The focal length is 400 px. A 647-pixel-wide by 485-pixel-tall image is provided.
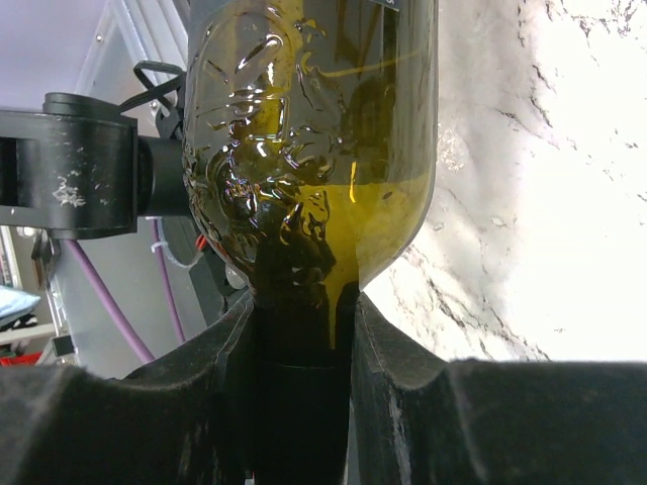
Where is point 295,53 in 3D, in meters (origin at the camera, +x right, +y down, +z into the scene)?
(-0.007, -0.042, 0.087)

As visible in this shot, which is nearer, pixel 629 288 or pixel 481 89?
pixel 629 288

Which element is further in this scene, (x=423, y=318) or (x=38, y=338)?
(x=38, y=338)

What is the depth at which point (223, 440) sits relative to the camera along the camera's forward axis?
8.3cm

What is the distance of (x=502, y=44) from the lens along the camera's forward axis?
18.7 centimetres

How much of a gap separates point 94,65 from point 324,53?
53.1cm

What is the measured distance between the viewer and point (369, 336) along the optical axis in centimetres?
9.5

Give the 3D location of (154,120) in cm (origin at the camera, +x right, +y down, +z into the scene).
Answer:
(-17.8, -12.8, 40.5)

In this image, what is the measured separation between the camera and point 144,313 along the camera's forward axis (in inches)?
17.78

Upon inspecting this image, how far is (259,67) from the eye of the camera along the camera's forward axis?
8.9 centimetres

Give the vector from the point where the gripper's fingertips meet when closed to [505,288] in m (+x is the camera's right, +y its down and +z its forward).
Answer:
(0.094, 0.002, 0.045)

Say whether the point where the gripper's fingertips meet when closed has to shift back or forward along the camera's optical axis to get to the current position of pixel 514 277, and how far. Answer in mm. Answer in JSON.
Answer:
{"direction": "forward", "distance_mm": 42}

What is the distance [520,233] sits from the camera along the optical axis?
18.8 cm

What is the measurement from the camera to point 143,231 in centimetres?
43.8

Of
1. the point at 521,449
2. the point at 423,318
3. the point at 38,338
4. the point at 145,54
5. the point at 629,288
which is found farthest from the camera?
the point at 38,338

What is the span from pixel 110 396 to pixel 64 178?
9.21 inches

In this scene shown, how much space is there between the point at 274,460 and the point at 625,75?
0.19 meters

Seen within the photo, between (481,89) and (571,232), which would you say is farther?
(481,89)

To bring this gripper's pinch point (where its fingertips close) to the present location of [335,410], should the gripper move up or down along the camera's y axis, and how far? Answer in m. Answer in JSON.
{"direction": "down", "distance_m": 0.026}

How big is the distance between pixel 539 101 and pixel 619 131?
35 mm

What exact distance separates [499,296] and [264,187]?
0.15 meters

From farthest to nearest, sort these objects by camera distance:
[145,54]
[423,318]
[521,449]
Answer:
1. [145,54]
2. [423,318]
3. [521,449]

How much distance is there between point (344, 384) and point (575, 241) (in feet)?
0.42

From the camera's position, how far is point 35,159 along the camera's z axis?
0.23 meters

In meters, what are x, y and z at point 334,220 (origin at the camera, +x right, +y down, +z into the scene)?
(0.002, -0.006, 0.095)

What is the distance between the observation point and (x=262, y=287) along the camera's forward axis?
10.6 cm

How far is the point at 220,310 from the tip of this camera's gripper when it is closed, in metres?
0.22
